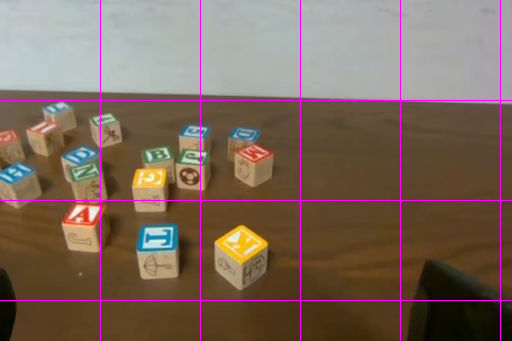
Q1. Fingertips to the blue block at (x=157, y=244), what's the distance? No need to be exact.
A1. The blue block at (x=157, y=244) is 0.21 metres away.

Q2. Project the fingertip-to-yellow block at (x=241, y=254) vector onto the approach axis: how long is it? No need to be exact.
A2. 0.17 metres in the pointing direction.

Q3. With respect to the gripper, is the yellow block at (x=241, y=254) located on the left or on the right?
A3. Hmm, right.

